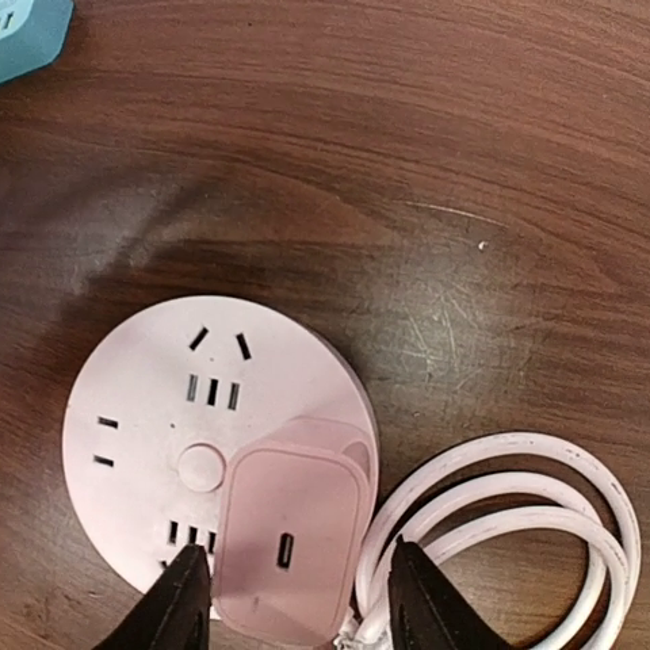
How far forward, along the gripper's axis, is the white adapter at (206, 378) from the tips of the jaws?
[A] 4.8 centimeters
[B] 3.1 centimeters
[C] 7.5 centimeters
A
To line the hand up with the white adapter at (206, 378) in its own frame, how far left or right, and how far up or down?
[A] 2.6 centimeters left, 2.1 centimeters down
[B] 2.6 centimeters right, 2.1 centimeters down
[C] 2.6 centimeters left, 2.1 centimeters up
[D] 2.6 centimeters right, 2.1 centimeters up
C
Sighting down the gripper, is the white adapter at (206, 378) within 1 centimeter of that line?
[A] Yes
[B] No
B
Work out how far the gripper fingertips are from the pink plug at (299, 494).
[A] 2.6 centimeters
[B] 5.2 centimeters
A
